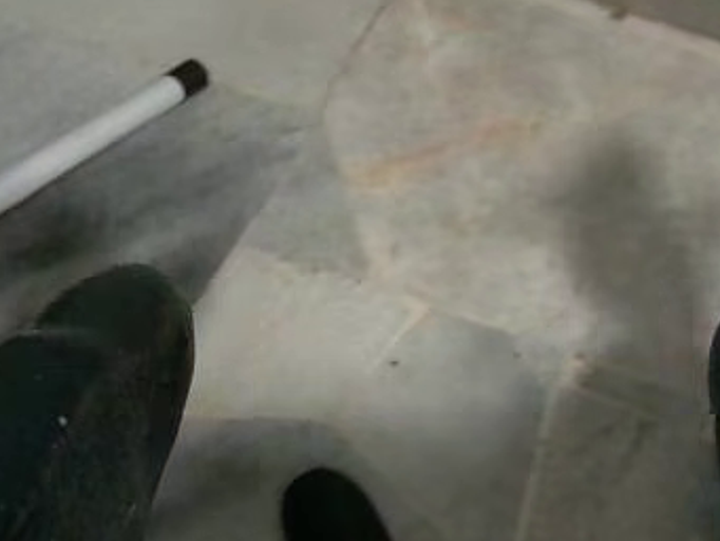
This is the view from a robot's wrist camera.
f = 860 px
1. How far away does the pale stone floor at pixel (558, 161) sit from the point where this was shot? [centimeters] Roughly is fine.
approximately 69 cm
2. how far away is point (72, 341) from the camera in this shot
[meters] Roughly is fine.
approximately 0.08 m
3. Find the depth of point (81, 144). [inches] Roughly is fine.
approximately 25 in
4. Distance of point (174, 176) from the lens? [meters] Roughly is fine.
approximately 0.70 m
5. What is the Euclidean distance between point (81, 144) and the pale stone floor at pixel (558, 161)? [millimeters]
approximately 371 mm
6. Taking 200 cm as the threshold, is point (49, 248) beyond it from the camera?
nope
